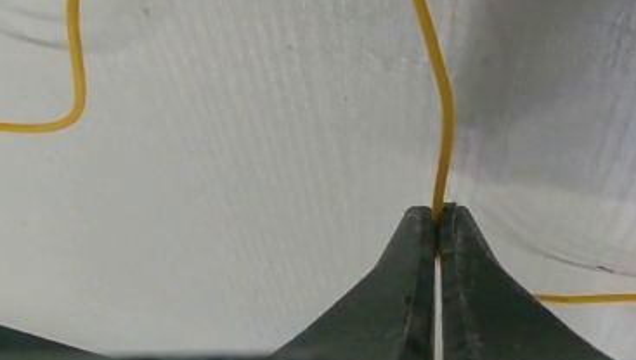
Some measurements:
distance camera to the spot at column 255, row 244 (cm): 22.4
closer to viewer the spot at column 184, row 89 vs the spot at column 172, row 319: spot at column 184, row 89
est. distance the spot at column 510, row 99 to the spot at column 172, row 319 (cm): 19.9
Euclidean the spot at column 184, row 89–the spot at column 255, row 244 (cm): 6.6
